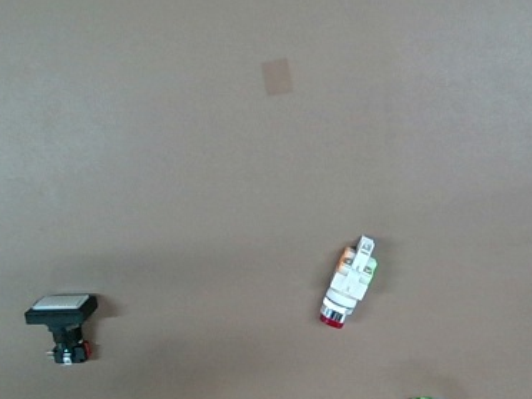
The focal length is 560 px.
Looking through the camera, the white cap is about 471 millimeters away.
To fit around the red button, the fingers should spread 32 millimeters.
A straight line from the white cap located at x=62, y=319 to the red button located at x=348, y=285 would be 246 millimeters long.
The depth of the red button is 471 millimeters.
